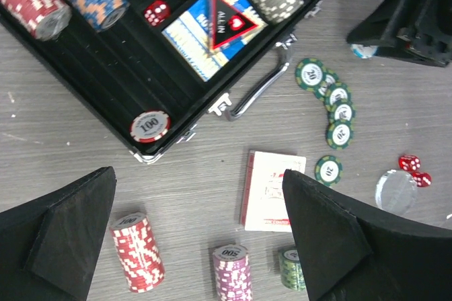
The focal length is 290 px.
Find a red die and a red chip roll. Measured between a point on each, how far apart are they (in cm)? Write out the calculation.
Red die: pixel (156, 12), depth ≈ 27.9 cm
Red chip roll: pixel (130, 228), depth ≈ 27.5 cm
Difference across the image ≈ 20.9 cm
Depth difference = 27.9 - 27.5 = 0.4 cm
Distance = sqrt(difference across the image^2 + depth difference^2) = sqrt(20.9^2 + 0.4^2) = 20.9 cm
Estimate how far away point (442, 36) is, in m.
0.28
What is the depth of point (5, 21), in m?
0.24
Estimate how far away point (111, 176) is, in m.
0.15
